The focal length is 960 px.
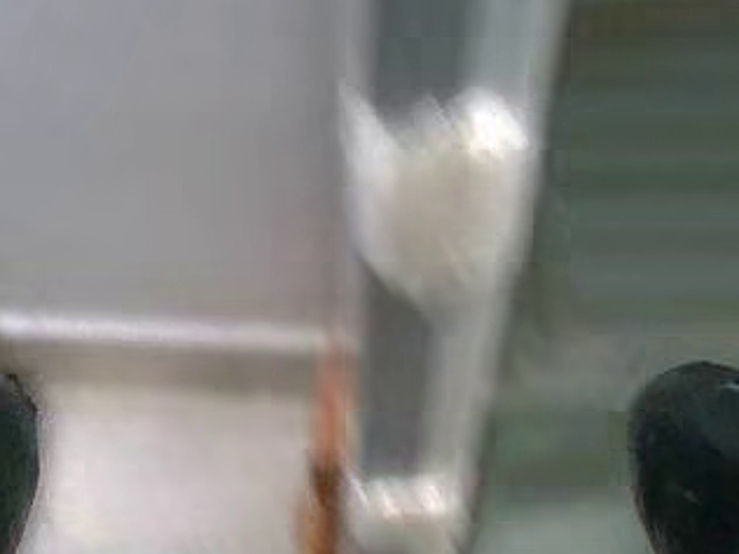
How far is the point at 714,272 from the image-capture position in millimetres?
387

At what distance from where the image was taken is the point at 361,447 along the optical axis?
0.256 metres

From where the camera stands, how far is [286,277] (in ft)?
2.737

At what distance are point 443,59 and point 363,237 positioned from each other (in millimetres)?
41

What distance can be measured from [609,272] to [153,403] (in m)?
0.638

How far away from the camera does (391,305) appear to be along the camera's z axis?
211 mm

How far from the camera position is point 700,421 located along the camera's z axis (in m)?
0.089

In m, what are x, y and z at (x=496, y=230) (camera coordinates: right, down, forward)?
(0.026, -0.009, 0.199)

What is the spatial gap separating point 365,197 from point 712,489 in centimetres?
11.3

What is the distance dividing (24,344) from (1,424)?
0.865 metres

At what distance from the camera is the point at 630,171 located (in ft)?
1.397

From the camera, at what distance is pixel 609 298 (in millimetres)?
377

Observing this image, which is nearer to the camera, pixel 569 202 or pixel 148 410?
pixel 569 202

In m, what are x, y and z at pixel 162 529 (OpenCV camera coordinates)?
(-0.191, 0.233, 0.842)

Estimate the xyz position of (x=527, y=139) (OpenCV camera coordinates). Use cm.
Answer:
(3.0, -2.6, 18.7)

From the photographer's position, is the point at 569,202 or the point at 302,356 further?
the point at 302,356

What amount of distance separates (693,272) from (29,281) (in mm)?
636

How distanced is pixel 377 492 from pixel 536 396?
4.75 inches

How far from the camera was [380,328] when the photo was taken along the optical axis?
0.711 ft

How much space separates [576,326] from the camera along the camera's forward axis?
1.212 ft
